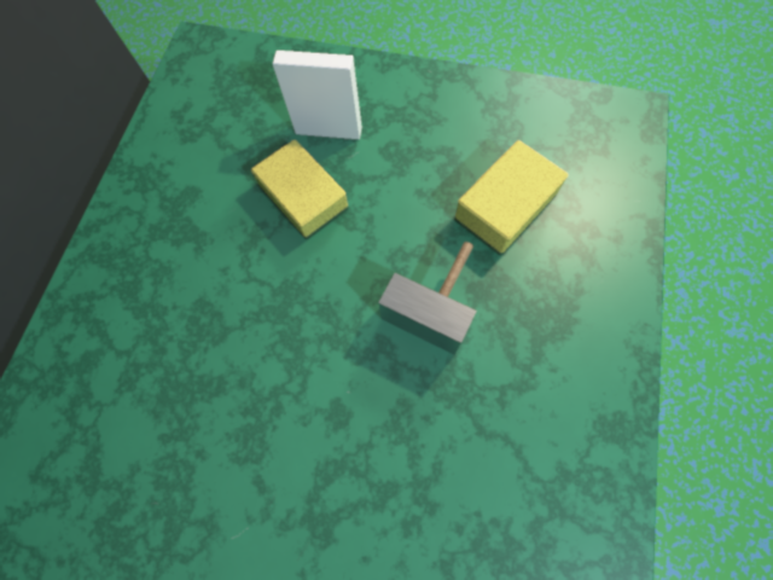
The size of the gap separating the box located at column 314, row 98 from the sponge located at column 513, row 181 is 14.2 cm.
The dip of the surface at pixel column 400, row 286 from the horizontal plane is 0 degrees.
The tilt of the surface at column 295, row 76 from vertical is 0 degrees.
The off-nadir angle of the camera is 20 degrees.
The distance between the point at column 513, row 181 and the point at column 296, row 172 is 21.5 cm.
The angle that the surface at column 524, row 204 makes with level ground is 0 degrees.
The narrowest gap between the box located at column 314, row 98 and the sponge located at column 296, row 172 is 3.0 cm.
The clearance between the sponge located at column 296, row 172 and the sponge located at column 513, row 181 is 11.1 cm.
